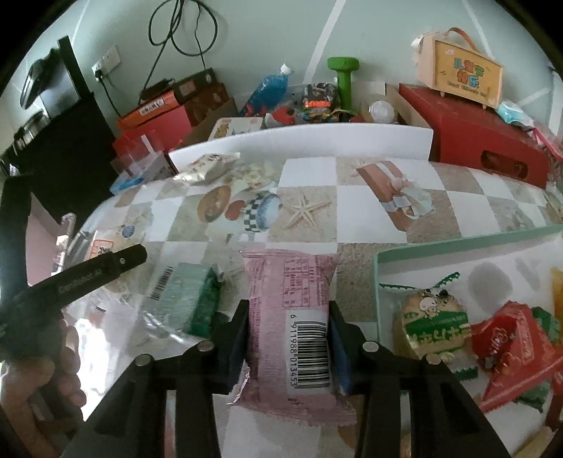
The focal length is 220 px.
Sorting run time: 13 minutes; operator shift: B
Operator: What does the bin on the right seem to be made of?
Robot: It looks like it's made of plastic.
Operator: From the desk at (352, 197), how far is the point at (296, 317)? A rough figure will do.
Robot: It's about 139 mm.
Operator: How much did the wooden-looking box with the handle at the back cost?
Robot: I can't tell its price from here.
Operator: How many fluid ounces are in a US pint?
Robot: There are 16 US fluid ounces in a US pint.
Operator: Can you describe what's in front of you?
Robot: My gripper is over a table with a checked, seaside-patterned cover, with a pink package with a barcode between my fingers, other packets around it, a light-coloured bin of wrappers on the right, and assorted boxes and items at the back.
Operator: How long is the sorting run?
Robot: The sorting run time is 13 minutes.
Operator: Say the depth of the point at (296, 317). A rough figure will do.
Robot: Looks like 101 mm.
